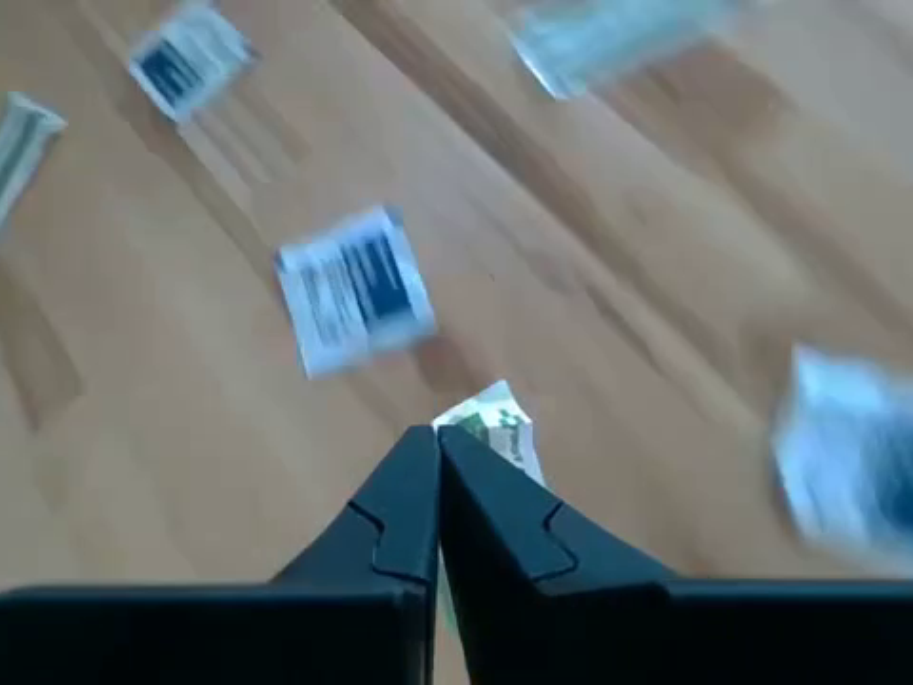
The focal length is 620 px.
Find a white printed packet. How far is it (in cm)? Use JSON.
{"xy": [362, 314], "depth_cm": 23.3}
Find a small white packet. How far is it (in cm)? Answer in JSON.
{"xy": [877, 434], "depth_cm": 18.5}
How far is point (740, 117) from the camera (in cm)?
21.5
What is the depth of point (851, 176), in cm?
20.2
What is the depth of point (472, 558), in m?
0.078
